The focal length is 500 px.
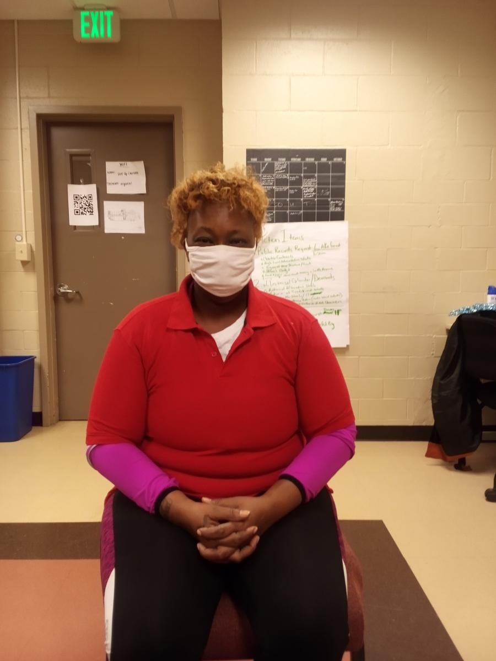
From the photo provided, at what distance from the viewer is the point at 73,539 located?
2031 mm

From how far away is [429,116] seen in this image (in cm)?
299

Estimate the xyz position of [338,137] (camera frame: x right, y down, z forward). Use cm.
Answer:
(54, -116, 300)

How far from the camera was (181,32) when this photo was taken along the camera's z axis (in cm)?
331

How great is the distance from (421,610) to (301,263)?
1994 millimetres

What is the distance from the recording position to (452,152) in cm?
302

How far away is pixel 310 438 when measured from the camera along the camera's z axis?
1224mm

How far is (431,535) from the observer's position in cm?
207

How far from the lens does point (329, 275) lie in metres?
3.09

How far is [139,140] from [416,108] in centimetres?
183

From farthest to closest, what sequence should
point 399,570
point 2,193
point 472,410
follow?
point 2,193 → point 472,410 → point 399,570

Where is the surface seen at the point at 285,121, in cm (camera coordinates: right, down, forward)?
(22, -124, 298)

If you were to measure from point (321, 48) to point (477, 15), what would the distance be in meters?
0.93

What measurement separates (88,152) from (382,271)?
85.7 inches

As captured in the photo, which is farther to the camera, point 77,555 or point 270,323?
point 77,555

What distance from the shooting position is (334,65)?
9.66ft

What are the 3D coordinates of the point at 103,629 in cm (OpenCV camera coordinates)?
(-43, 89, 149)

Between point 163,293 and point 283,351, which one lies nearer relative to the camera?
point 283,351

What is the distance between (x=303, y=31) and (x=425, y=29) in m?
0.72

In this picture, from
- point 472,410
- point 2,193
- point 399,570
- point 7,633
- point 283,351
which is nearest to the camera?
point 283,351

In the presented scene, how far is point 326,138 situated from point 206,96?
0.93 meters

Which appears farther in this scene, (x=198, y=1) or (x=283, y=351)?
(x=198, y=1)

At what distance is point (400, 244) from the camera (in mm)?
3082
